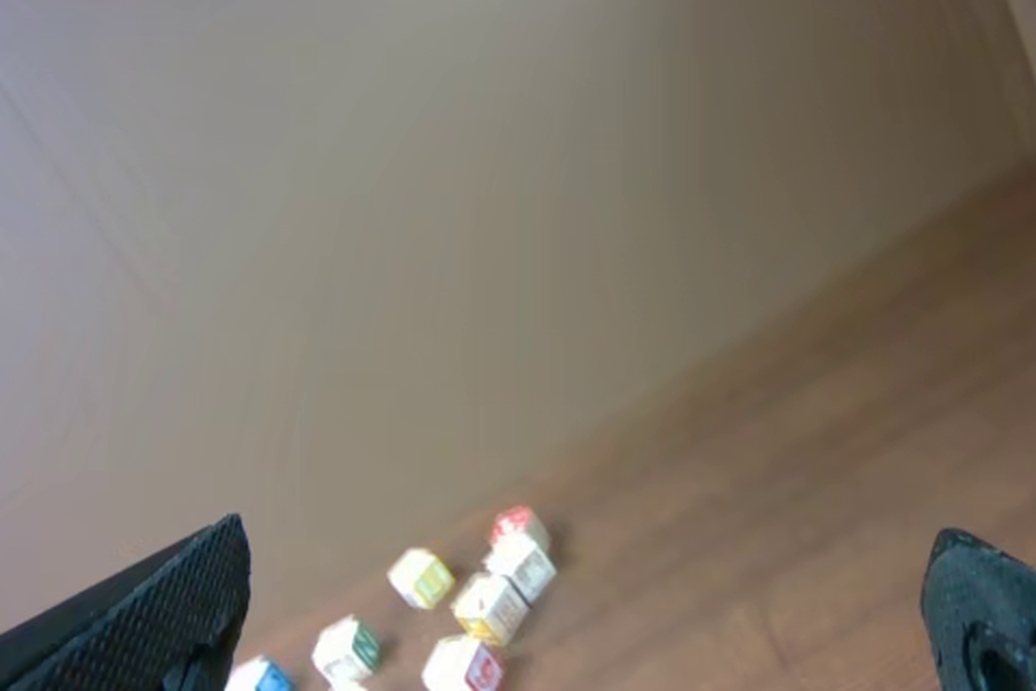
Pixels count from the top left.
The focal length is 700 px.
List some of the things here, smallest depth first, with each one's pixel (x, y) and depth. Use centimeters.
1. white toy block: [491, 610], 44.7 cm
2. white toy block: [525, 564], 47.6 cm
3. white toy block: [346, 653], 50.0 cm
4. white toy block: [519, 519], 52.0 cm
5. white toy block: [419, 575], 53.9 cm

